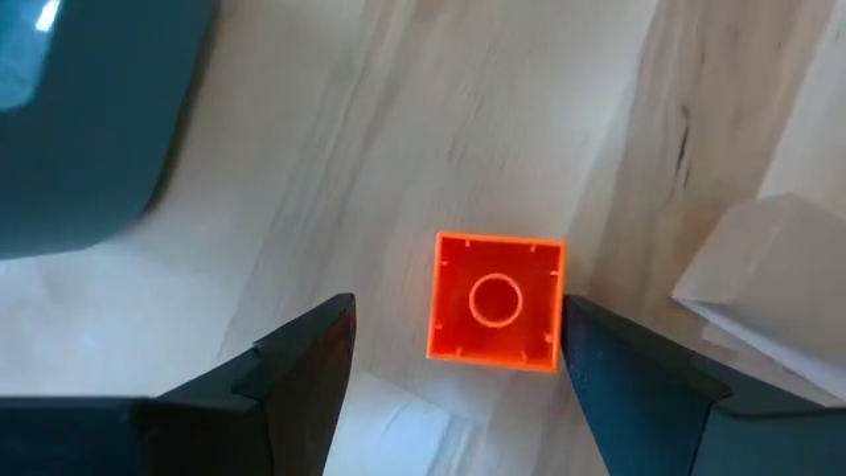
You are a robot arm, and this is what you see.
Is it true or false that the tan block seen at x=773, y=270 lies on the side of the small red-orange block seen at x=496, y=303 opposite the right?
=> false
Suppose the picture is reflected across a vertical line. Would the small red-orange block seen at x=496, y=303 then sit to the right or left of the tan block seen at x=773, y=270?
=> right
